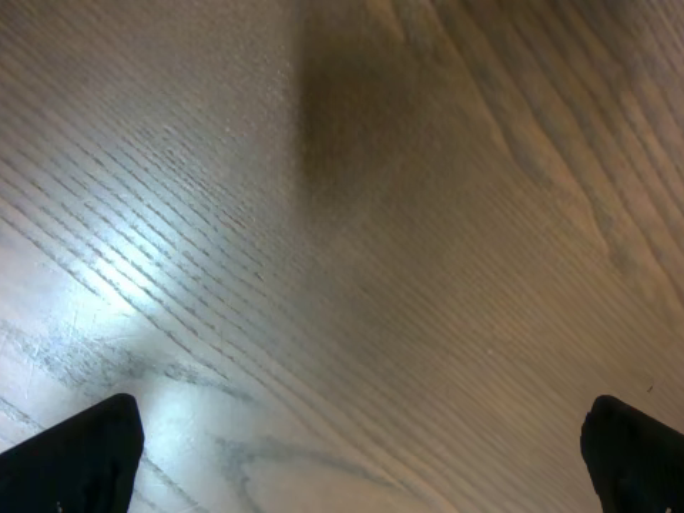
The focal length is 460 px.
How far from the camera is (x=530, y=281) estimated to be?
0.823ft

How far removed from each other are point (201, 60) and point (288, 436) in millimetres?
194

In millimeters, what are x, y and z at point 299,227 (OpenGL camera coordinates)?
(-20, 14, -225)

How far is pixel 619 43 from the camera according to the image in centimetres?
22.2

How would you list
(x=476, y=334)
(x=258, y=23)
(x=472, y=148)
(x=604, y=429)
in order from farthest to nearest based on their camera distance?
1. (x=476, y=334)
2. (x=472, y=148)
3. (x=258, y=23)
4. (x=604, y=429)

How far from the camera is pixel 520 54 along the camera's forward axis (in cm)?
21.7

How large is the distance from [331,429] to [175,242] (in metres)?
0.131

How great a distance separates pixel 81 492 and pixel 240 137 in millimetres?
160

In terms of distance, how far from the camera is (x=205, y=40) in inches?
7.79

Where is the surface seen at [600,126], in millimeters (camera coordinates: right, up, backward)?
(133, 67, -232)

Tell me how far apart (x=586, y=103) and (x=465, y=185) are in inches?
2.93

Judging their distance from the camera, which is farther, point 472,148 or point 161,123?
point 472,148

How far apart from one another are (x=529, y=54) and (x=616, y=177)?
0.270 feet

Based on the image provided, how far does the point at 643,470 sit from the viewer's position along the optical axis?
0.073 m

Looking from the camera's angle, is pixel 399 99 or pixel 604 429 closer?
pixel 604 429

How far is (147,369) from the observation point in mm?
234

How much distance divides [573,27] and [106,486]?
0.254 metres

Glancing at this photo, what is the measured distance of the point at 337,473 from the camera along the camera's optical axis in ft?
0.876

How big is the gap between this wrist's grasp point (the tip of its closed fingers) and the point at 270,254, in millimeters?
141

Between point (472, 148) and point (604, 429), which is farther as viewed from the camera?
point (472, 148)

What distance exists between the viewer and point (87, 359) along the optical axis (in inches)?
9.00

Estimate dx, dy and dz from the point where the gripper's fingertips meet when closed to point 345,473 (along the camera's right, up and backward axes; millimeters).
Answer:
(-1, -92, -173)

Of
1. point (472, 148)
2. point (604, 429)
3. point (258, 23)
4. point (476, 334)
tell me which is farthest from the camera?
point (476, 334)

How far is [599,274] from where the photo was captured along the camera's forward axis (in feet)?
0.839

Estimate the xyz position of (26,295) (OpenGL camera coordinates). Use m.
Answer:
(-0.145, -0.018, -0.217)

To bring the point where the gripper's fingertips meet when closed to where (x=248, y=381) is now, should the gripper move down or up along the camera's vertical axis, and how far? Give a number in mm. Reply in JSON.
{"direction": "down", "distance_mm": 31}

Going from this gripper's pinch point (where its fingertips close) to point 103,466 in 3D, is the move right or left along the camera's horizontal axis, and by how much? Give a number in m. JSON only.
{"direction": "left", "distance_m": 0.046}
